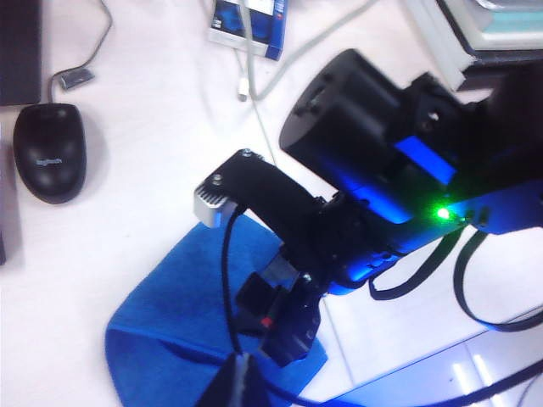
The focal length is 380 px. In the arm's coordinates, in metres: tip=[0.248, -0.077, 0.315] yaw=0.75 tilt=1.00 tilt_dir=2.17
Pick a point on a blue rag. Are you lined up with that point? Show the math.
Blue rag: at (168, 345)
Going straight down, the gripper lands at: (193, 390)
Error right in the image ≈ -0.026 m
Error up in the image ≈ 0.035 m
Image right, in the arm's axes = (cos(yaw), sin(yaw)) = (cos(0.75), sin(0.75)) = (0.732, 0.682)
Image up, in the arm's axes = (-sin(yaw), cos(yaw)) = (-0.682, 0.732)
Move = error right × image right + error up × image up = -0.026 × (0.732, 0.682) + 0.035 × (-0.682, 0.732) = (-0.043, 0.008) m
Goal = tip + move = (0.248, -0.077) + (-0.043, 0.008) = (0.205, -0.069) m
Distance to move = √((-0.043)² + 0.008²) = 0.044 m
Lined up (within 0.02 m)? 0.044 ≥ 0.02, so no
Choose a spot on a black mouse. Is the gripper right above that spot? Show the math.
Black mouse: at (49, 150)
Going straight down, the gripper lands at: (193, 390)
Error right in the image ≈ -0.158 m
Error up in the image ≈ 0.199 m
Image right, in the arm's axes = (cos(yaw), sin(yaw)) = (cos(0.75), sin(0.75)) = (0.732, 0.682)
Image up, in the arm's axes = (-sin(yaw), cos(yaw)) = (-0.682, 0.732)
Move = error right × image right + error up × image up = -0.158 × (0.732, 0.682) + 0.199 × (-0.682, 0.732) = (-0.251, 0.038) m
Goal = tip + move = (0.248, -0.077) + (-0.251, 0.038) = (-0.003, -0.039) m
Distance to move = √((-0.251)² + 0.038²) = 0.254 m
Lined up (within 0.02 m)? 0.254 ≥ 0.02, so no
